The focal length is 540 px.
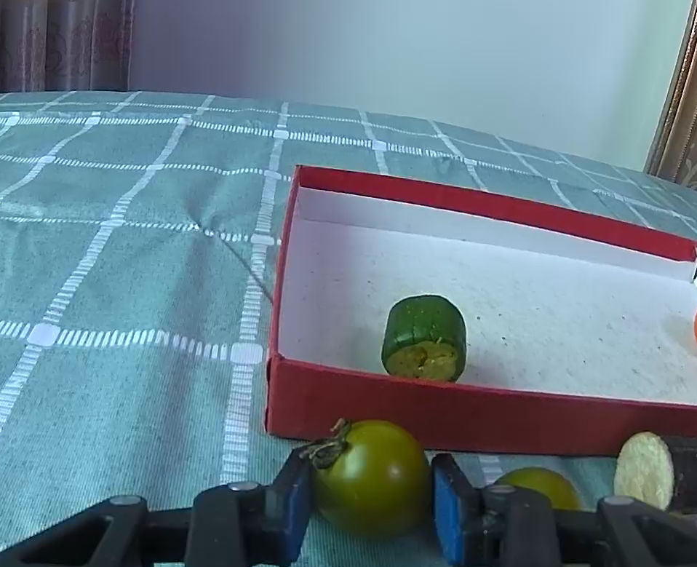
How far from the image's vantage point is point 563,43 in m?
1.008

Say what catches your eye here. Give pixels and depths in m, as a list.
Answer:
- teal cloth (25,279): 0.232 m
- dark olive-green tomato (372,488): 0.130 m
- green chunk (423,346): 0.198 m

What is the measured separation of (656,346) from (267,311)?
218mm

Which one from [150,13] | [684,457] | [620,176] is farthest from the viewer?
[150,13]

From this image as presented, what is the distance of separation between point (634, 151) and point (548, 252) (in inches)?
36.31

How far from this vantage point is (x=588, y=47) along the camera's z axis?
0.999m

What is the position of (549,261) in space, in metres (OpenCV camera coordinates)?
(0.132, -0.016, 0.341)

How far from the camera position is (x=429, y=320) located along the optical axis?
0.201 meters

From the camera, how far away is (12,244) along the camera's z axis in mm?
257

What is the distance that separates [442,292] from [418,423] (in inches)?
4.61

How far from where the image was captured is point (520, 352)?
0.245m

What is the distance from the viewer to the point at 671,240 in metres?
0.355

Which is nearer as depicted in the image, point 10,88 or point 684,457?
point 684,457

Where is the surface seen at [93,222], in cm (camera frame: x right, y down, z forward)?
(-14.8, -3.8, 29.0)

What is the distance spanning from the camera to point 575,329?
0.274 metres

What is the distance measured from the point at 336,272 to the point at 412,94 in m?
0.954

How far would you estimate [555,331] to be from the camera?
268mm

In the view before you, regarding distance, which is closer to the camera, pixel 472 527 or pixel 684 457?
pixel 472 527
